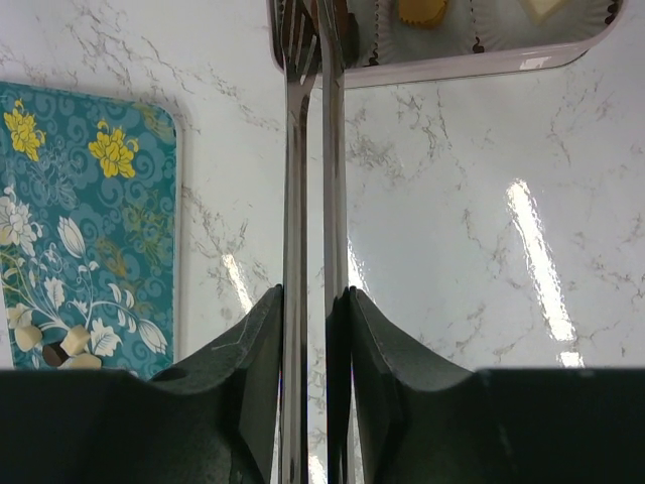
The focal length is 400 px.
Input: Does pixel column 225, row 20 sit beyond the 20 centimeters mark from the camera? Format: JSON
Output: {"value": true}
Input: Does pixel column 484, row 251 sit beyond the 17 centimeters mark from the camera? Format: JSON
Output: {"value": true}
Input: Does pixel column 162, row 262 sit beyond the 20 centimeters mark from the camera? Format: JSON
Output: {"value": true}
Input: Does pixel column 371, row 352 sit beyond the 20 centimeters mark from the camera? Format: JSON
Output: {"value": false}
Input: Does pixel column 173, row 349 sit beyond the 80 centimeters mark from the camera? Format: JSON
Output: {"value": false}
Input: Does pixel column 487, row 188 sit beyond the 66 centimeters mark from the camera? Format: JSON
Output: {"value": false}
